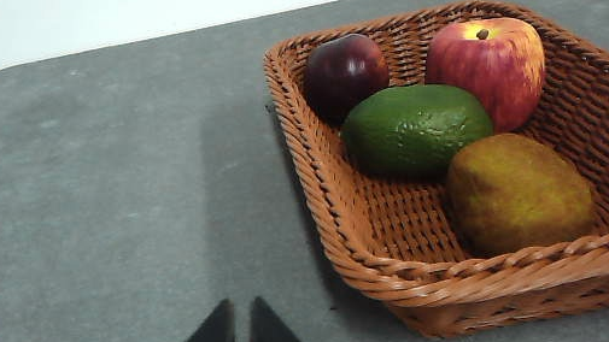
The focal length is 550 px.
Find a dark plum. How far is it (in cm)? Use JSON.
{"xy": [343, 72], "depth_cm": 38.0}
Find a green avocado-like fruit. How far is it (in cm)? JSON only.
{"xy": [416, 128], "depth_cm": 30.7}
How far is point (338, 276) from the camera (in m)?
0.294
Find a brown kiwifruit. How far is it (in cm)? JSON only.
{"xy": [519, 194], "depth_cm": 24.6}
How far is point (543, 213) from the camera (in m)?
0.238
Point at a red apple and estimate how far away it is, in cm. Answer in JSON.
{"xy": [486, 63], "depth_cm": 32.7}
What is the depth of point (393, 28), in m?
0.436
